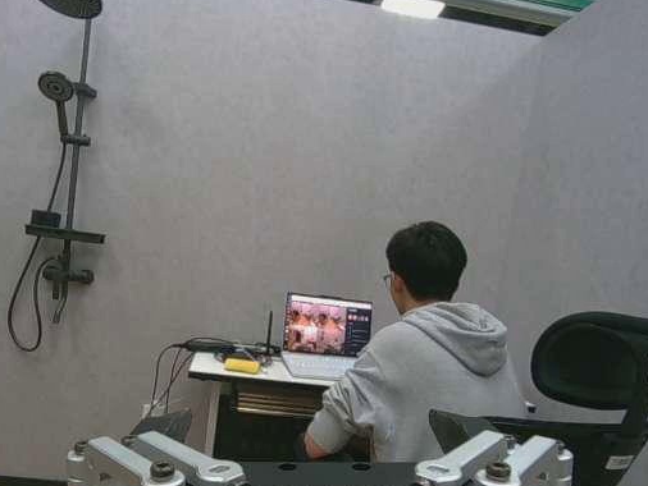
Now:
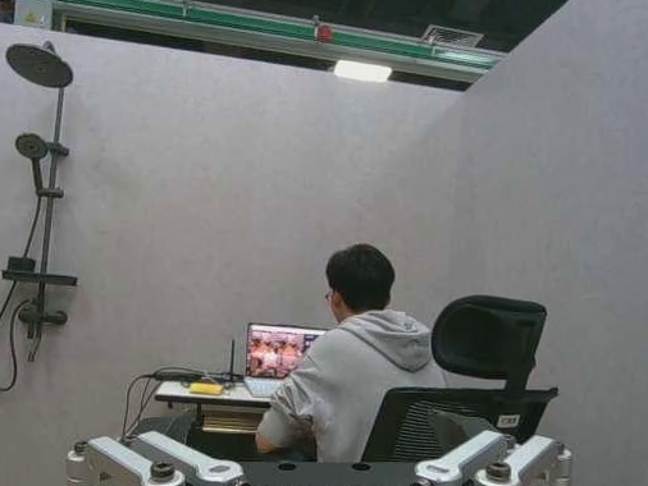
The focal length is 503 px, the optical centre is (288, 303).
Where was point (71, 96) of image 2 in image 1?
[99, 29]
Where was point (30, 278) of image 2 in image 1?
[54, 234]
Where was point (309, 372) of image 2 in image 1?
[369, 373]
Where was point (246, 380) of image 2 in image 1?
[283, 354]
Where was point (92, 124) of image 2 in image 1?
[122, 62]
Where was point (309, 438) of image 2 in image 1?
[363, 445]
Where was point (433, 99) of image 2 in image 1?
[508, 44]
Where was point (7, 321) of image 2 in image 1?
[30, 279]
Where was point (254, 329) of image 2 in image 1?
[293, 299]
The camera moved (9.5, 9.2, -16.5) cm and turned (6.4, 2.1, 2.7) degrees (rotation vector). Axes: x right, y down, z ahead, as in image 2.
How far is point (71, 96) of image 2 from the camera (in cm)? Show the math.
Match in image 1: (99, 29)
Lens distortion: small
Without the rotation = (99, 29) rotated by (-6.4, -2.1, -2.7) degrees = (77, 104)
Disparity in y = 104 - 96 = 8 px, too small to triangulate
Estimated depth ≈ 212.9 cm
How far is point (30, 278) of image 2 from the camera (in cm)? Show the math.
Match in image 1: (54, 234)
Lens distortion: small
Without the rotation = (54, 234) rotated by (-6.4, -2.1, -2.7) degrees = (31, 301)
Disparity in y = 301 - 278 = 23 px
Pixels from centre = 301 - 303 = -2 px
Depth = (focal length × move down - pixels from centre × move ahead) / disparity = (503 × 9.2 - (-2) × (-16.5)) / 23 = (4627.6 - 33) / 23 = 4594.6 / 23 = 199.8 cm
